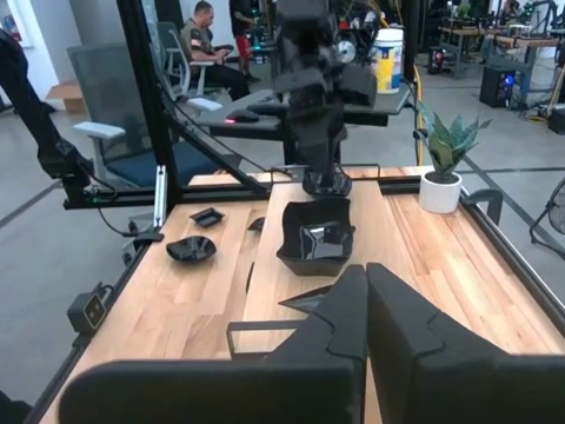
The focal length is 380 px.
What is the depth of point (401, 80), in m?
1.445
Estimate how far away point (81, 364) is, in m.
0.540
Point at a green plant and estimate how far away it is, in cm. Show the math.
Pixel: (449, 143)
Edges: (437, 183), (452, 122)
Size in the image = sqrt((452 - 437)^2 + (183 - 122)^2) = 63 px
Actual size: about 14.5 cm
Distance from the camera = focal length * actual size / size in the image = 380 * 14.5 / 63 = 87.5 cm
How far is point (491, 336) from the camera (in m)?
0.576
